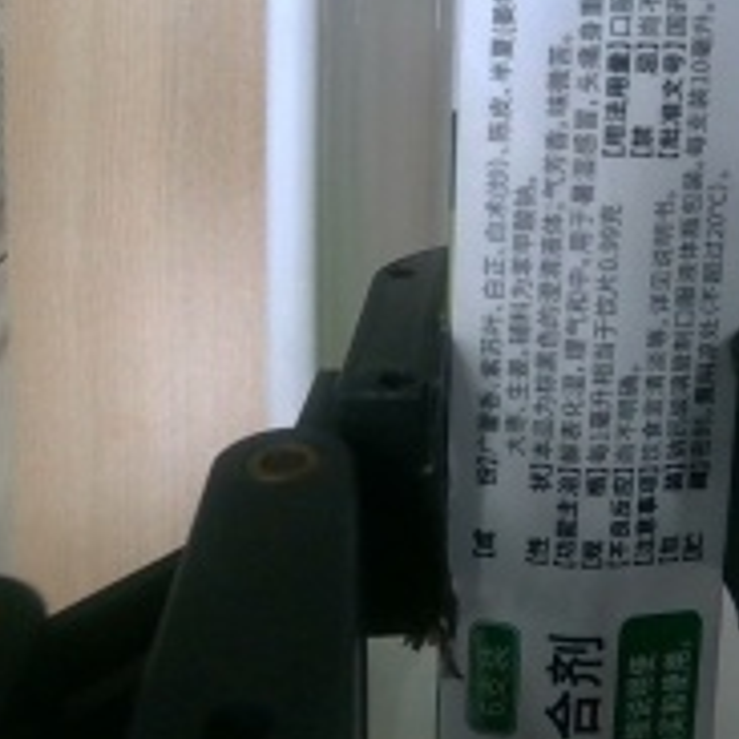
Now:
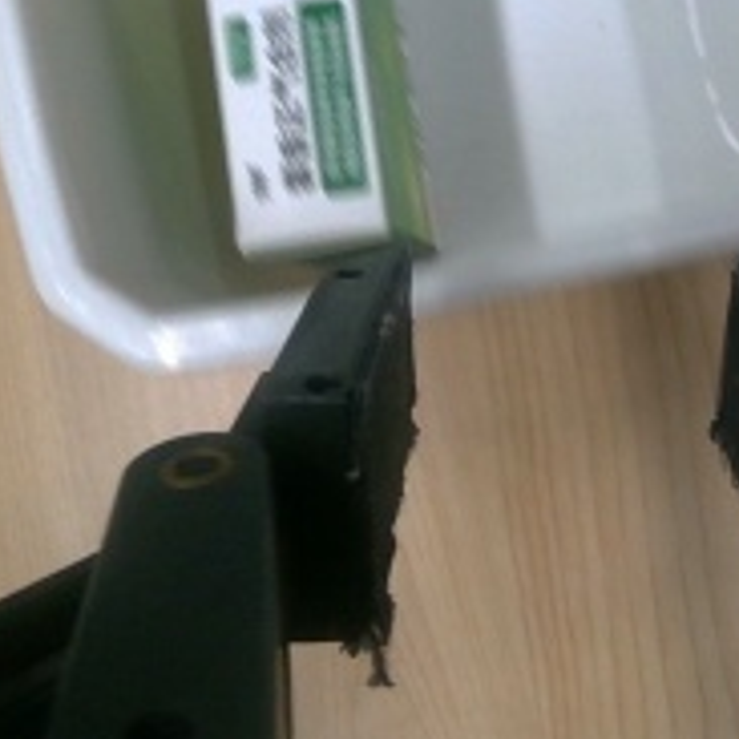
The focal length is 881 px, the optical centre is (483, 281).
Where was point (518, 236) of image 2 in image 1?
hidden
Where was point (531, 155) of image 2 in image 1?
hidden
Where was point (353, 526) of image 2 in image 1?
on the gripper
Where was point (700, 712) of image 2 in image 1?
out of view
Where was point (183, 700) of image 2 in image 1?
on the gripper
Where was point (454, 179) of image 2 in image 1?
hidden
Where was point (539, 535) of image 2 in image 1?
hidden
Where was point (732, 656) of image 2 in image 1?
out of view
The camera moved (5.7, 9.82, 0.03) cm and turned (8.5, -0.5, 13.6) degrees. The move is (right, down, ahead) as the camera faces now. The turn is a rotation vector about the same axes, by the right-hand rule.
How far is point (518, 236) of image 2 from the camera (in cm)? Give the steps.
In image 1: hidden, so can't triangulate
Depth by eye: about 25.7 cm
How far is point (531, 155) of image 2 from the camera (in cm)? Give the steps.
In image 1: hidden, so can't triangulate
Depth by eye: about 25.8 cm
